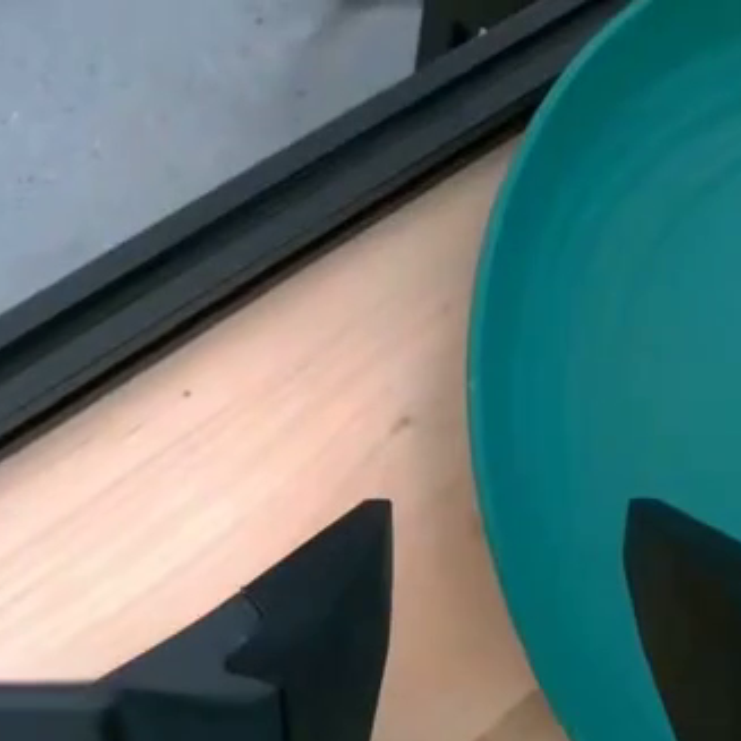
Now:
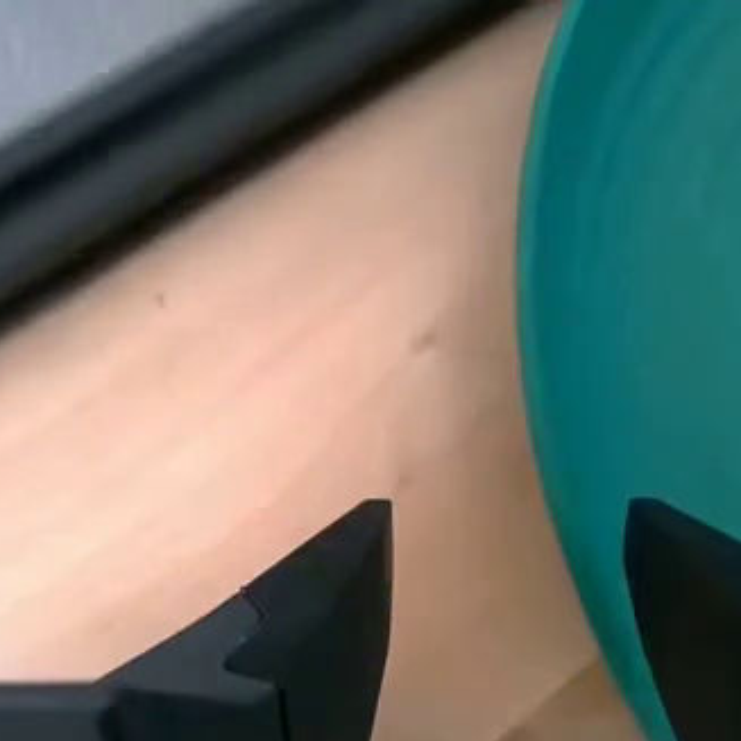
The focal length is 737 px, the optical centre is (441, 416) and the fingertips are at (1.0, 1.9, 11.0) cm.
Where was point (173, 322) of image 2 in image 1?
[195, 409]
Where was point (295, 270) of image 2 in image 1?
[296, 366]
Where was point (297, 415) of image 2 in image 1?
[299, 483]
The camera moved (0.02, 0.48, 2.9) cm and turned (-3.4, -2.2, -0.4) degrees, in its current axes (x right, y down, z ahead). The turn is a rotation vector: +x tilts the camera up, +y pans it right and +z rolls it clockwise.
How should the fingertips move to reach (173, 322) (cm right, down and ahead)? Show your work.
Same point in image 1: (195, 409)
Lens distortion: small
With the camera's turn undone = (195, 409) rotated by (3.4, 2.2, 0.4) degrees = (226, 364)
Shift in x = 226 - 173 = 53 px
Pixels from centre = 226 - 441 = -215 px
Depth = (focal length * move right - pixels from centre * move ahead) / shift = (737 * 0.02 - (-215) * 2.9) / 53 = (14.74 - (-623.5)) / 53 = 638.24 / 53 = 12.0 cm
Right of the camera = (x - centre x) * depth / focal length = (173 - 441) * 12.0 / 737 = -4.4 cm
Down from the camera = (y - centre y) * depth / focal length = (322 - 416) * 12.0 / 737 = -1.5 cm
From the fingertips = (right, down, depth) - fingertips = (-4.4, -1.5, 12.0) - (1.0, 1.9, 11.0) = (-5.4, -3.4, 1.0) cm
Between the fingers? no
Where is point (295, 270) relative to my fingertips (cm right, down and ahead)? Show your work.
Same point in image 1: (296, 366)
Lens distortion: small
With the camera's turn undone = (296, 366) rotated by (3.4, 2.2, 0.4) degrees = (325, 321)
Shift in y = 321 - 270 = 51 px
Pixels from centre = 321 - 416 = -95 px
Depth = (focal length * move down - pixels from centre * move ahead) / shift = (737 * 0.48 - (-95) * 2.9) / 51 = (353.76 - (-275.5)) / 51 = 629.26 / 51 = 12.3 cm
Right of the camera = (x - centre x) * depth / focal length = (295 - 441) * 12.3 / 737 = -2.4 cm
Down from the camera = (y - centre y) * depth / focal length = (270 - 416) * 12.3 / 737 = -2.4 cm
From the fingertips = (right, down, depth) - fingertips = (-2.4, -2.4, 12.3) - (1.0, 1.9, 11.0) = (-3.4, -4.3, 1.3) cm
Between the fingers? no
